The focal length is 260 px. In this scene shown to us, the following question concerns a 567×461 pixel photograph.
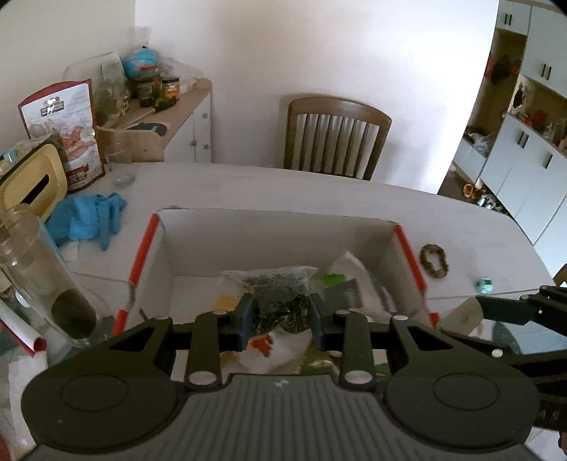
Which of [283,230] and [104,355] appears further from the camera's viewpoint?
[283,230]

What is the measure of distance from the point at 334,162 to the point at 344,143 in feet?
0.347

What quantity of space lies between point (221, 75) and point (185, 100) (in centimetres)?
24.5

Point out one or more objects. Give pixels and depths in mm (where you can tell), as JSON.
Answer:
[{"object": "yellow holder", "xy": [32, 181]}, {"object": "blue cloth", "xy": [89, 216], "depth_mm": 339}, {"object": "glass jar", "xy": [43, 277]}, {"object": "open red-edged box", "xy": [276, 231], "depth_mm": 292}, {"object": "cluttered sideboard", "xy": [177, 121], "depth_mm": 657}, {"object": "wooden chair", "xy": [337, 138], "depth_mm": 1097}]

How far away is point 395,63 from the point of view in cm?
88.9

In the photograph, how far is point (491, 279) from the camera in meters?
0.388

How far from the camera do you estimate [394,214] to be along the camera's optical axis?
486 millimetres

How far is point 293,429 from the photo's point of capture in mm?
42

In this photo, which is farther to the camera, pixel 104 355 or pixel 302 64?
pixel 302 64

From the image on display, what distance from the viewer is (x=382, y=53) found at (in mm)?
861

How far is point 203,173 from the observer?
51.0cm

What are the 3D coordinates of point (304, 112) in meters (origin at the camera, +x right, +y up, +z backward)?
(0.092, 0.489, -0.965)

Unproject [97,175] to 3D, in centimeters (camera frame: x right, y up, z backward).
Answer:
(-39.3, 13.1, -46.1)

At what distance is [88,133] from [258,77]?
77.3 centimetres

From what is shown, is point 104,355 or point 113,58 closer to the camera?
point 104,355

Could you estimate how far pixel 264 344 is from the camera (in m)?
0.238

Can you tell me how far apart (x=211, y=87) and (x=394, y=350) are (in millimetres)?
1132

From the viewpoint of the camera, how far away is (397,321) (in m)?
0.090
